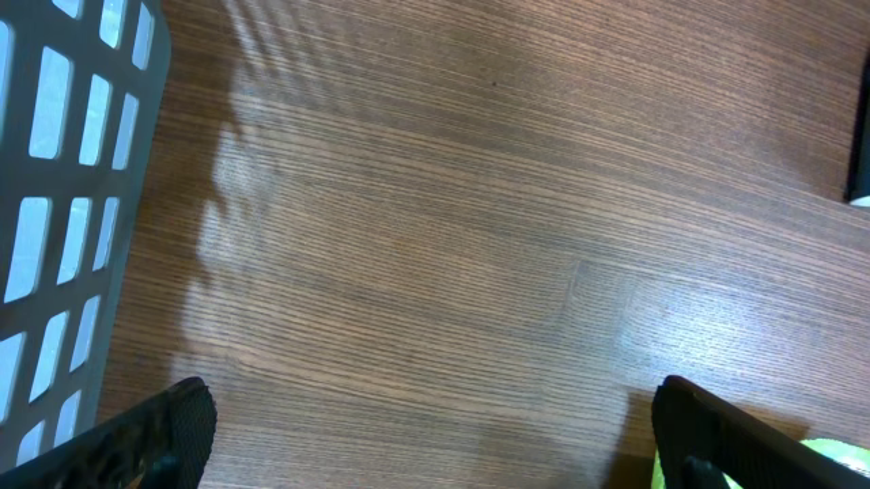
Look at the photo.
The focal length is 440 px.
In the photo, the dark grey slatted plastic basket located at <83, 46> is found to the left of the gripper.
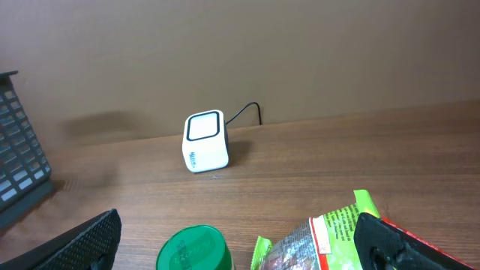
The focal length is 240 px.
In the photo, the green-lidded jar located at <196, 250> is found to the left of the gripper.
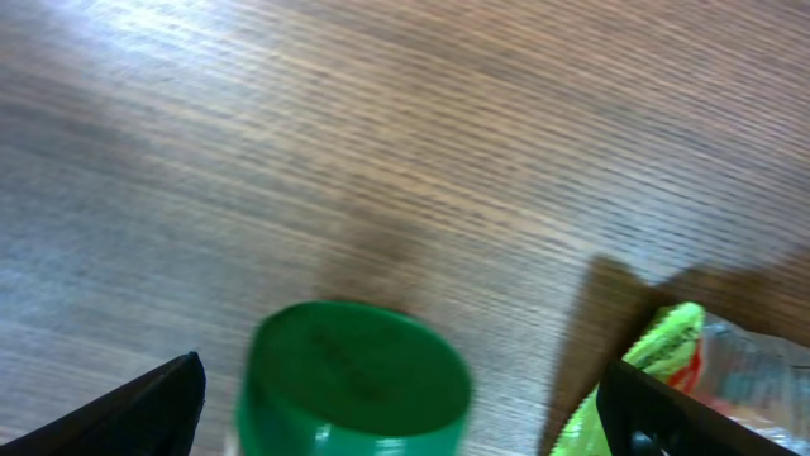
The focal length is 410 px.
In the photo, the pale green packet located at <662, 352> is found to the right of the gripper.
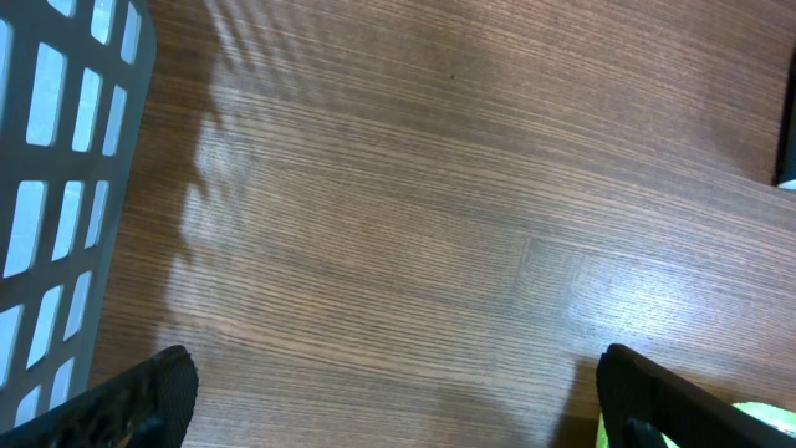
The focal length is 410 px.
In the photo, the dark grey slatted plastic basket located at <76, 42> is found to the left of the gripper.
